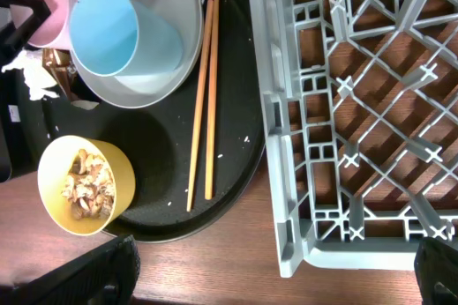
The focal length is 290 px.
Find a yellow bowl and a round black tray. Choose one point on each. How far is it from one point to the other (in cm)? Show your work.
Yellow bowl: pixel (60, 153), depth ≈ 35.8 cm
Round black tray: pixel (148, 131), depth ≈ 35.3 cm
Offset across the image ≈ 11.8 cm
Depth offset = 35.8 − 35.3 = 0.5 cm
Total distance = √(offset across the image² + depth offset²) = √(11.8² + 0.5²) = 11.8 cm
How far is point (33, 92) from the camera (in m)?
0.38
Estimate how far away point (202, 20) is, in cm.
31.1
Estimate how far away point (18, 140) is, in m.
0.39
